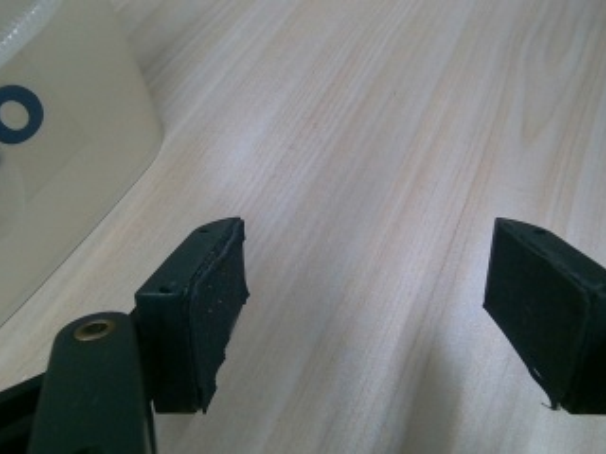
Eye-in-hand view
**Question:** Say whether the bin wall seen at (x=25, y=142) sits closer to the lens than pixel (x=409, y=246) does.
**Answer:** Yes.

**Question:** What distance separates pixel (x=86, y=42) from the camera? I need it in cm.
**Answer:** 12.0 cm.

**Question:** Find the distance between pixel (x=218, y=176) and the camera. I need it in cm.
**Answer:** 16.1 cm.

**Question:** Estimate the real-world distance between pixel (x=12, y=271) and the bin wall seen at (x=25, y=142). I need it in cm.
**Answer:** 4.2 cm.

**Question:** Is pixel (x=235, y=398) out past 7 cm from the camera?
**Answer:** Yes.

